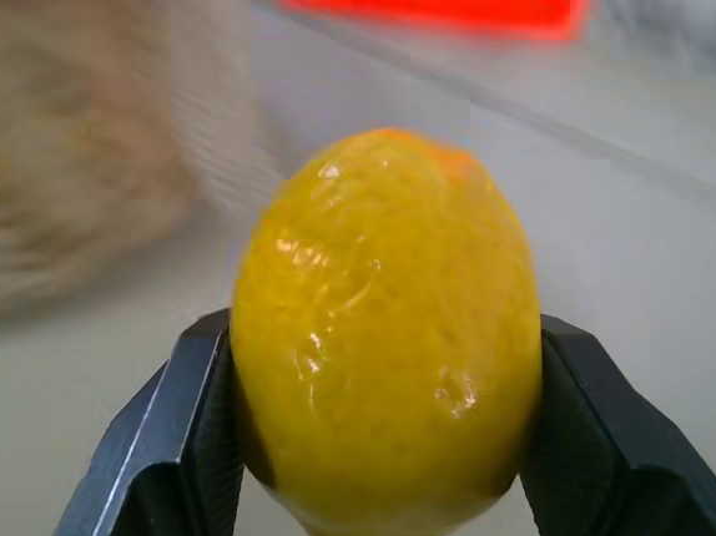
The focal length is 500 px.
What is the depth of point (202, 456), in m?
0.06
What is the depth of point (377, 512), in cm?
6.4
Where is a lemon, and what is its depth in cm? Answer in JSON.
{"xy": [387, 323], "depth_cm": 6.1}
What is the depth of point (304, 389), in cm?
6.2
